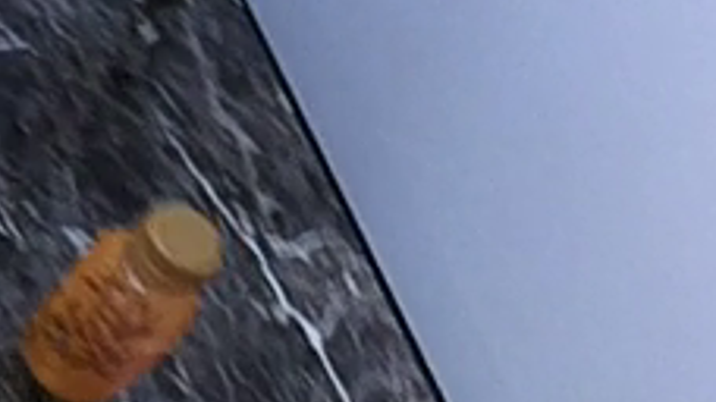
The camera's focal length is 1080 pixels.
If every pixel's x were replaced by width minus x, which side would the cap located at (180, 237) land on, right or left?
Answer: right
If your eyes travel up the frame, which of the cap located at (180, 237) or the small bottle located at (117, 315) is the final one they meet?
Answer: the cap
